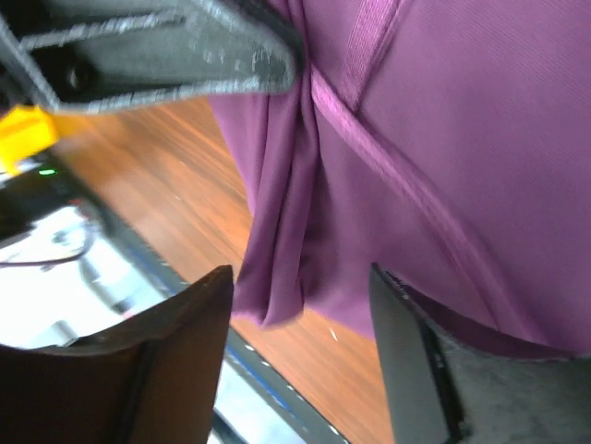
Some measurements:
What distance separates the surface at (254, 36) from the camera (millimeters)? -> Close to 102 millimeters.
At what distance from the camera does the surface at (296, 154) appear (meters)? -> Close to 0.139 meters.
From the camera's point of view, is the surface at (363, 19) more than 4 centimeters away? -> yep
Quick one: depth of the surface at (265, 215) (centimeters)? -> It's 15.0 centimeters away.
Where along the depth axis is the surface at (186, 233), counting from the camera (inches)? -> 12.1 inches, roughly.
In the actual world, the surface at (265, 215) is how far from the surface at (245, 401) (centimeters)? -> The distance is about 48.2 centimeters.
